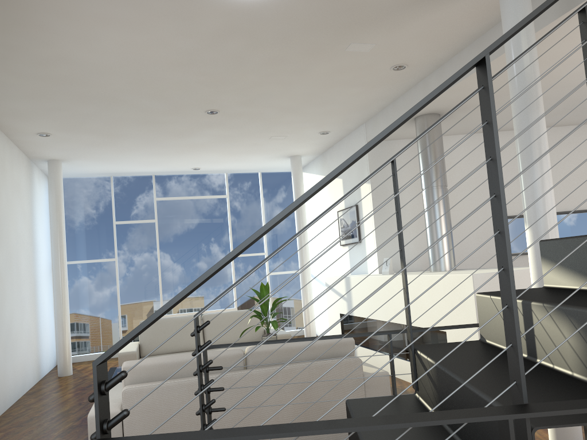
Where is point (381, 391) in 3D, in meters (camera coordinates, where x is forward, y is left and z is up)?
(2.85, -0.49, -0.89)

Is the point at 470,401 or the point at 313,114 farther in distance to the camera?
the point at 313,114

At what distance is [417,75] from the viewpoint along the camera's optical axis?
402cm

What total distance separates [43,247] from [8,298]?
171cm

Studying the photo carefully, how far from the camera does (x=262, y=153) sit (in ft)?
20.5

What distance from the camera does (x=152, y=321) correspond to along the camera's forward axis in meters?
0.88

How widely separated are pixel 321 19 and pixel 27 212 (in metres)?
3.93

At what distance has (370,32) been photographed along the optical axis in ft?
10.5

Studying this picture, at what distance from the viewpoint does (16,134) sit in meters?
4.69

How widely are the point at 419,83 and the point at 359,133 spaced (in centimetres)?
127

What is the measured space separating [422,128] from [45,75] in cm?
295

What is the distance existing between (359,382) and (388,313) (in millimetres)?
1543

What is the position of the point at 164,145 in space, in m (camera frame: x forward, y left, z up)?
(5.50, 1.39, 0.95)

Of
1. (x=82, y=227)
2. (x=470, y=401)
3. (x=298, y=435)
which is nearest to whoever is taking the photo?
(x=298, y=435)

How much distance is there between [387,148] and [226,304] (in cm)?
330

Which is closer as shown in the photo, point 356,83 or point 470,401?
point 470,401

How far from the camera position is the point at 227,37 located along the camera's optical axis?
310 cm

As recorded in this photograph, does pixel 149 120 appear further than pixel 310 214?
No

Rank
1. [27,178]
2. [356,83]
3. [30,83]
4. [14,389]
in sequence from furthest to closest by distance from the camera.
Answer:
[27,178] → [14,389] → [356,83] → [30,83]

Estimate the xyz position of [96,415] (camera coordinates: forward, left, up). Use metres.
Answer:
(0.87, 0.34, -0.31)

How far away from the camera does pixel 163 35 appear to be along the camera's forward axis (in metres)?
3.01

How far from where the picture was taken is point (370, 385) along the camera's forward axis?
9.32 feet

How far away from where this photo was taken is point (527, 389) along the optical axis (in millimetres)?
1108
